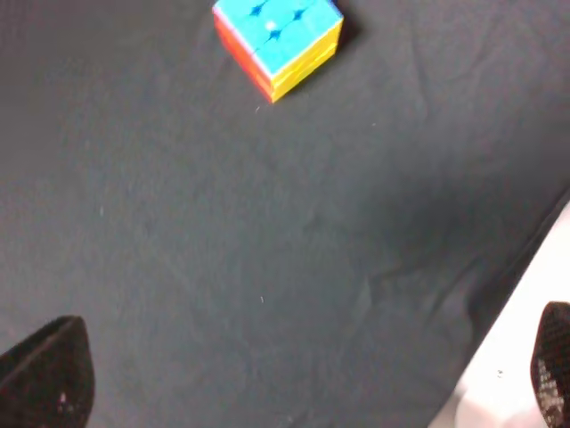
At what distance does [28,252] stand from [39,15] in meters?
0.163

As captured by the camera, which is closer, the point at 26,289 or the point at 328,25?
the point at 328,25

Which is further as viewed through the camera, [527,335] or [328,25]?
[527,335]

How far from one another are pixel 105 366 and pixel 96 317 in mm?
33

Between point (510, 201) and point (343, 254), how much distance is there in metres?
0.121

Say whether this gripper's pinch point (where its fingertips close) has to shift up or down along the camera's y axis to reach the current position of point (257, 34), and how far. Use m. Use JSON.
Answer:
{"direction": "up", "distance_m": 0.139}

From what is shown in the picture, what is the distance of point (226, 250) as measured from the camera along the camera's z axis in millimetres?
369

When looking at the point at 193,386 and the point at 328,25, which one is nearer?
the point at 328,25

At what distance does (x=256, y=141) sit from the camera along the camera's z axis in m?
0.374

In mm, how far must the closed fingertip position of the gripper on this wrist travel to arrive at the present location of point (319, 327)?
249

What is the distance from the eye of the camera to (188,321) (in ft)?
1.202

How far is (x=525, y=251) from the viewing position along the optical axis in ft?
1.220

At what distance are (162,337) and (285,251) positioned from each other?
10.1 cm

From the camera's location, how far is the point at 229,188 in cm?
37.1

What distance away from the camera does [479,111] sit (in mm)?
377

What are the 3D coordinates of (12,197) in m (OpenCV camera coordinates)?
(-0.188, -0.013, 0.369)

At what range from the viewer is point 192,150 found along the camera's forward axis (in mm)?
372

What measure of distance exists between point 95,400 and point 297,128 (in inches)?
8.96

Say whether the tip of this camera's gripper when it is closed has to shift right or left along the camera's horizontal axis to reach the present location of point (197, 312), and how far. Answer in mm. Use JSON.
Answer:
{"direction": "left", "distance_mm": 66}

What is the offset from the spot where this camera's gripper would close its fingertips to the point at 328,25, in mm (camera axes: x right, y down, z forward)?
(19, -144, 200)

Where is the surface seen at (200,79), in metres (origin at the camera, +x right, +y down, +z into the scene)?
(-0.062, -0.095, 0.375)

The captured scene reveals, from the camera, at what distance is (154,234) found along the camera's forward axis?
369mm

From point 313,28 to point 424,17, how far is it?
0.336 ft

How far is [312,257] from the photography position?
0.370 meters

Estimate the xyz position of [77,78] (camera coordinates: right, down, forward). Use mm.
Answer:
(-146, -95, 374)
